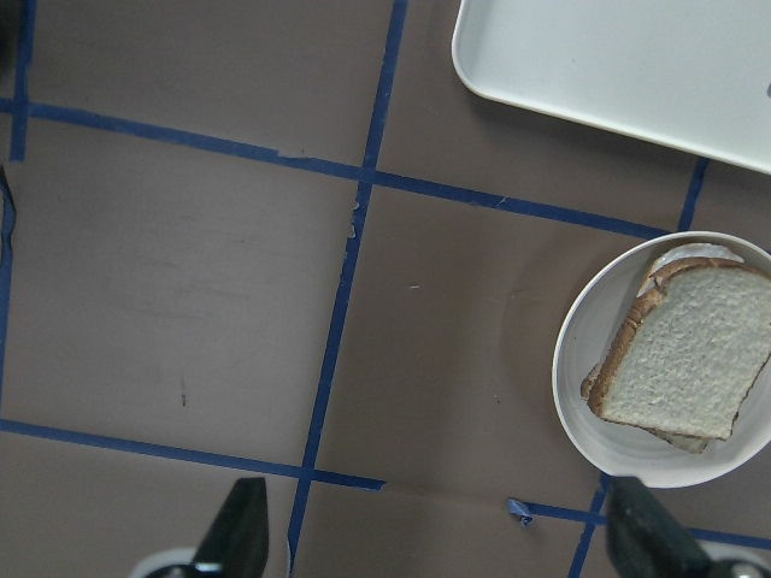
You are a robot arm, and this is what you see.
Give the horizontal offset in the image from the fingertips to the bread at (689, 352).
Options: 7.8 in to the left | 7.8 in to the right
7.8 in to the right
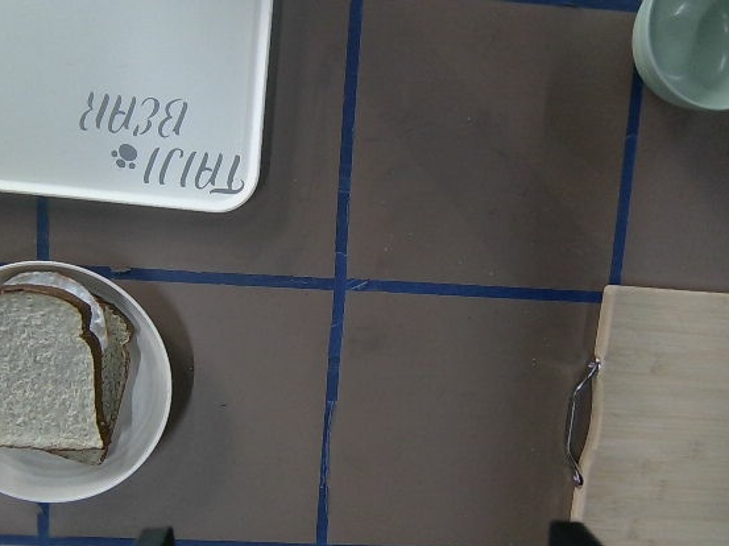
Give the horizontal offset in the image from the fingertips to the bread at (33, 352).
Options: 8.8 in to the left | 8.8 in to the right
8.8 in to the left
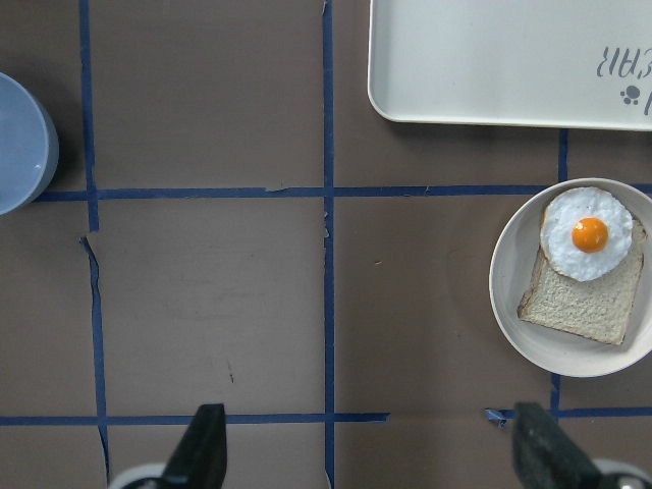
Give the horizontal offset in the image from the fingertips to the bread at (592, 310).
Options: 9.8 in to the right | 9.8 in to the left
9.8 in to the right
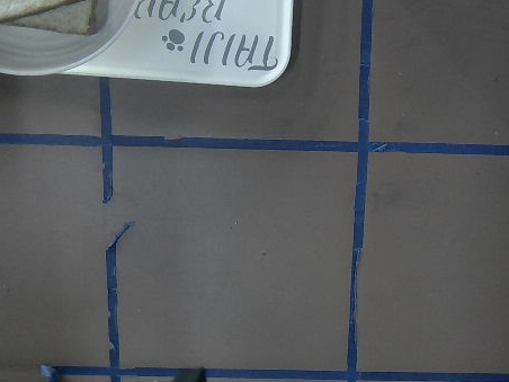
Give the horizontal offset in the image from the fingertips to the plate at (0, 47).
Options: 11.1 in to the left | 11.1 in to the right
11.1 in to the left
